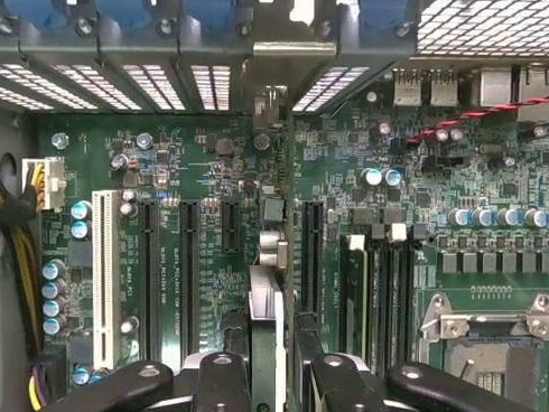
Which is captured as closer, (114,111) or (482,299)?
(114,111)

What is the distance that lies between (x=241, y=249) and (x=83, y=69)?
0.396 ft

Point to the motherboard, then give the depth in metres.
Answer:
(211, 166), 0.218 metres

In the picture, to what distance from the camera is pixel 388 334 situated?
230 millimetres

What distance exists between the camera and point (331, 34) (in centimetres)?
11.4

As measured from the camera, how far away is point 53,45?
10.6 cm

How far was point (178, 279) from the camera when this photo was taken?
8.61 inches

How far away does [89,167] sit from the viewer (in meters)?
0.21

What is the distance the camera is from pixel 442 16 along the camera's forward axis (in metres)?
0.14

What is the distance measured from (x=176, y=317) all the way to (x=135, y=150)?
8.6cm

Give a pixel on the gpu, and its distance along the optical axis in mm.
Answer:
[268, 314], 136 mm

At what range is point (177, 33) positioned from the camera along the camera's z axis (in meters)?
0.11

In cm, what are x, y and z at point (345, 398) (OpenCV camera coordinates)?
(1.4, 3.9, 9.1)

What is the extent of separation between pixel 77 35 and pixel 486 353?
23.7 cm

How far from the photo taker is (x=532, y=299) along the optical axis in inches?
9.43

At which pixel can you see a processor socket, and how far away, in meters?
[492,335], 0.236 meters

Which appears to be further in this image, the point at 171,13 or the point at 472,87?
the point at 472,87

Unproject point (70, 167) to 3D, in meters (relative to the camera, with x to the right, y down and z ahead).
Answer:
(-0.101, -0.019, 0.210)

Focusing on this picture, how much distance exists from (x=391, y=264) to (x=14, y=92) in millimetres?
185
